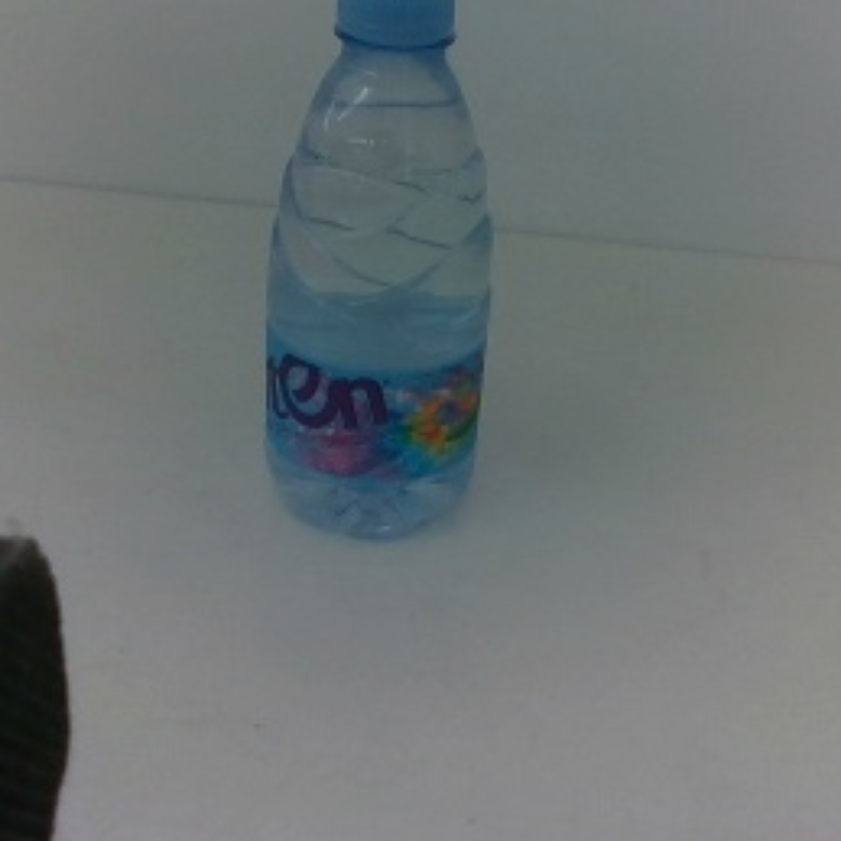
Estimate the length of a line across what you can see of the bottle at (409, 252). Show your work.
True size ≈ 6.1 cm
Edges: (270, 246), (487, 256)
Size in pixels = √((487 - 270)² + (256 - 246)²) = 217 px
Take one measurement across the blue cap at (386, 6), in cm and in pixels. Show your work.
True size ≈ 3.0 cm
Edges: (339, 6), (452, 6)
Size in pixels = 452 - 339 = 113 px
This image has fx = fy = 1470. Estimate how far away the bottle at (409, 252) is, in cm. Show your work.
Depth = focal length · true size / size in pixels = 1470 · 6.1 / 217 = 41.3 cm
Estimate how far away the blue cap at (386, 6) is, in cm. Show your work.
Depth = focal length · true size / size in pixels = 1470 · 3.0 / 113 = 39.0 cm
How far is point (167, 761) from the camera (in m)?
0.360
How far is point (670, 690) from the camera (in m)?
0.403
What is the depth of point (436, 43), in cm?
39.0
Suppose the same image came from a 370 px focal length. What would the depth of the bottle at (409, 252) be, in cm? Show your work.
Depth = focal length · true size / size in pixels = 370 · 6.1 / 217 = 10.4 cm
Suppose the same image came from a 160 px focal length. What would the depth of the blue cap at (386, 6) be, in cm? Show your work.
Depth = focal length · true size / size in pixels = 160 · 3.0 / 113 = 4.2 cm
